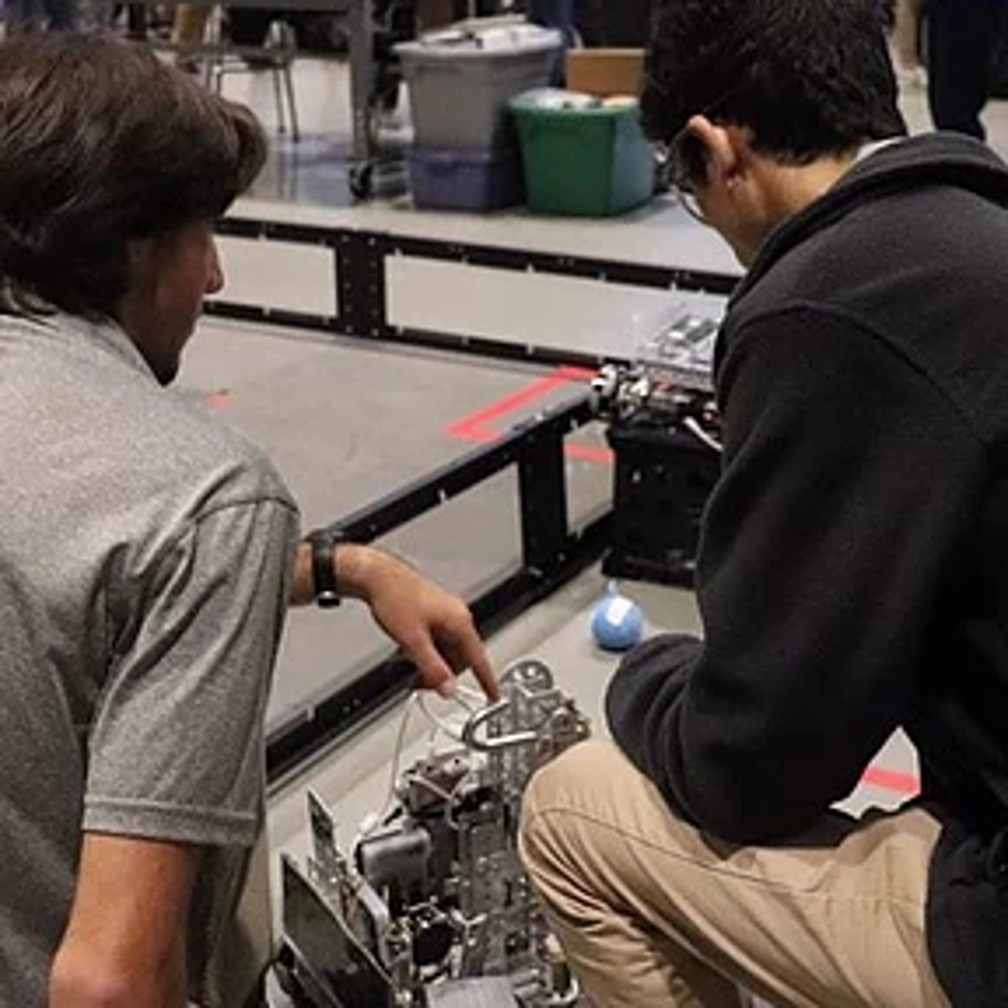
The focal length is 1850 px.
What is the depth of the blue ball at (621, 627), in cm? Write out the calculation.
Edges: (618, 592), (618, 654)
Real span ≈ 10.7 cm
Span in the image = 654 - 592 = 62 px
Depth = focal length · real span / span in the image = 1850 · 10.7 / 62 = 319.3 cm
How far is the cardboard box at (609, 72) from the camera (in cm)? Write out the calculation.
Edges: (564, 72), (643, 72)
Real span ≈ 28.5 cm
Span in the image = 643 - 564 = 79 px
Depth = focal length · real span / span in the image = 1850 · 28.5 / 79 = 667.4 cm
